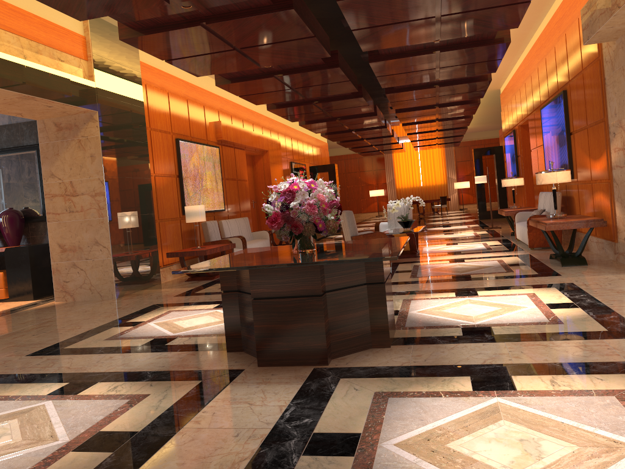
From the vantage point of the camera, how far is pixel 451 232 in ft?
47.0

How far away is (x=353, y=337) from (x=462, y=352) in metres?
0.78

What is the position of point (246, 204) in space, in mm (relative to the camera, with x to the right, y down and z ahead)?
(-1681, -218, 13732)

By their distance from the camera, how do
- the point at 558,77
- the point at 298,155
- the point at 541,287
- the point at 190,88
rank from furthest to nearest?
the point at 298,155, the point at 190,88, the point at 558,77, the point at 541,287

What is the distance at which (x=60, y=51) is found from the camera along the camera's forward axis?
23.9 ft

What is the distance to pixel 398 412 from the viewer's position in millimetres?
2841

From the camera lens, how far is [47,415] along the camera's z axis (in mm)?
3281

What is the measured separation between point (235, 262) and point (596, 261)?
5473 mm

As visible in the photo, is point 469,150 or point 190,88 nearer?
point 190,88

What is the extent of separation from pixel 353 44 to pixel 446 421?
358 inches

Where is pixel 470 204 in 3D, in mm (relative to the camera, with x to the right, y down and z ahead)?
(8830, -444, 30152)

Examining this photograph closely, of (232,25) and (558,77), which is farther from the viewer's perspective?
(558,77)

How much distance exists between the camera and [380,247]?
4228mm

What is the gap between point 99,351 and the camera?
479cm

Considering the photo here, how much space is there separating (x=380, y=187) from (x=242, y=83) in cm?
2253

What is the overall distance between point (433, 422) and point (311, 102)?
9814 mm

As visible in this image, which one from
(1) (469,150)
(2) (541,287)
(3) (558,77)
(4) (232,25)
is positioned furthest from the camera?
(1) (469,150)

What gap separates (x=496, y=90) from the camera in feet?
56.7

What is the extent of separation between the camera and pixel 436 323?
4.69m

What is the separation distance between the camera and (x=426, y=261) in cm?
898

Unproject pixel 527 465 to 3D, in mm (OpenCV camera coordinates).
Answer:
(873, 1023, 2195)

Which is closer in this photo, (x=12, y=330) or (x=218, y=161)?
(x=12, y=330)

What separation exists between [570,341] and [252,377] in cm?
223
